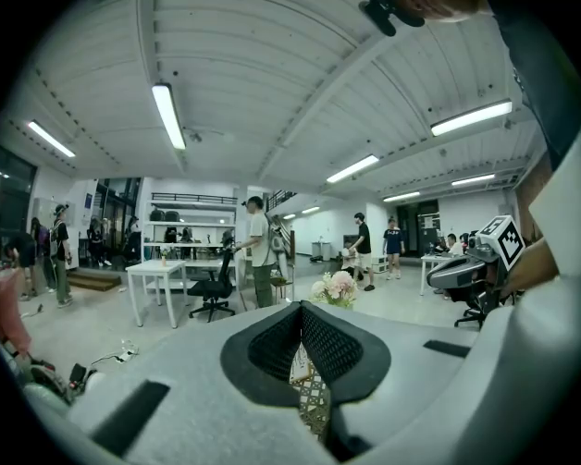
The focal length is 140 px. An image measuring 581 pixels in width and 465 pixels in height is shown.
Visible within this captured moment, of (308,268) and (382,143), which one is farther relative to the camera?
(308,268)

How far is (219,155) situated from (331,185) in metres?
3.03

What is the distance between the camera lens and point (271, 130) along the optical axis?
200.4cm

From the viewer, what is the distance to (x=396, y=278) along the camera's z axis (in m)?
3.21

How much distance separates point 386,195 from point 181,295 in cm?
635.3

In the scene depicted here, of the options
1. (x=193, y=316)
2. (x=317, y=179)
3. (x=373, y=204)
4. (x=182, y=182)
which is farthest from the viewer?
(x=182, y=182)

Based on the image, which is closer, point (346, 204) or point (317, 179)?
point (317, 179)

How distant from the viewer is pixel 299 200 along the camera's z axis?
17.644ft

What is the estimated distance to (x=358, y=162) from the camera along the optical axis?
2131 mm

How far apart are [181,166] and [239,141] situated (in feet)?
4.94

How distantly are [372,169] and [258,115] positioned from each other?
256.8cm

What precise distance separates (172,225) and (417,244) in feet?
26.38

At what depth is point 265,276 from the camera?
5.569ft

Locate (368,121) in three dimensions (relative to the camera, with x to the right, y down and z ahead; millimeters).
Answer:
(1158, -1689, 1612)

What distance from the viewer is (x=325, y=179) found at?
384.5cm

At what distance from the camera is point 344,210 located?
4.86 meters

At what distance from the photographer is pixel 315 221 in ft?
19.53

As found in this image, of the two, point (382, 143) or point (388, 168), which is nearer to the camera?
point (382, 143)

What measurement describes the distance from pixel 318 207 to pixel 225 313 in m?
4.90

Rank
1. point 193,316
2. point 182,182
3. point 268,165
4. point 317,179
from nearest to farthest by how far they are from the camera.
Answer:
point 193,316
point 268,165
point 317,179
point 182,182

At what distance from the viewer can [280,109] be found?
1.57 metres

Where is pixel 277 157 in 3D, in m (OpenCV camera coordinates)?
(-0.265, -1.438, 2.504)

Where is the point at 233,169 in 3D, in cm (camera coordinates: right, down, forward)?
(-144.7, -159.2, 326.5)
